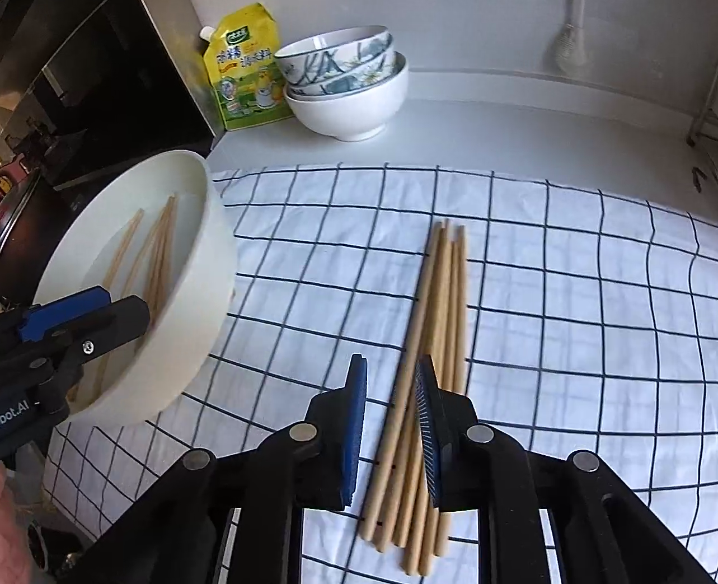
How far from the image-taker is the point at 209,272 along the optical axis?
0.758ft

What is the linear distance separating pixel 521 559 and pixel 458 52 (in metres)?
0.433

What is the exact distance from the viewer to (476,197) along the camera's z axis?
0.258 metres

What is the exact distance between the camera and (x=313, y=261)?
28.1 centimetres

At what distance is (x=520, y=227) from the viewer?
0.808ft

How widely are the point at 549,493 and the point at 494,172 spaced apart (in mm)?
254

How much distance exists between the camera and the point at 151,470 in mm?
221

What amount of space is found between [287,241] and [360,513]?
225mm

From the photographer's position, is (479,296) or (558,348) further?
(479,296)

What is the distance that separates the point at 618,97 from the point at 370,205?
0.330 meters

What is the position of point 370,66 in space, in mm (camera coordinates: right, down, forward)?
(6, -202, 262)

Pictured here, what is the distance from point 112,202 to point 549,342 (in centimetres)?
47.5

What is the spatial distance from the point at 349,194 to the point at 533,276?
17.1 cm

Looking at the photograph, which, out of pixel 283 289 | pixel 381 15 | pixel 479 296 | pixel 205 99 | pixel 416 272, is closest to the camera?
pixel 479 296

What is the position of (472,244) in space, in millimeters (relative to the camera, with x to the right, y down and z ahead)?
(87, -36, 254)

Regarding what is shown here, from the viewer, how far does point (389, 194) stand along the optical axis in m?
0.287

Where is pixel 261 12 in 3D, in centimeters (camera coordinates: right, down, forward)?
(-13.3, -34.8, 31.3)

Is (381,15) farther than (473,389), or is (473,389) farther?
(381,15)

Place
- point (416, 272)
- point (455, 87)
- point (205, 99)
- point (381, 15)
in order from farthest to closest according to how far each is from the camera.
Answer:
point (205, 99) → point (455, 87) → point (381, 15) → point (416, 272)

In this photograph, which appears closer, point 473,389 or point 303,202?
point 473,389

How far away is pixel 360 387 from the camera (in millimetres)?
103

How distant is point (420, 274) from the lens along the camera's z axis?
252mm

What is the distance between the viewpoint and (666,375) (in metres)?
0.163
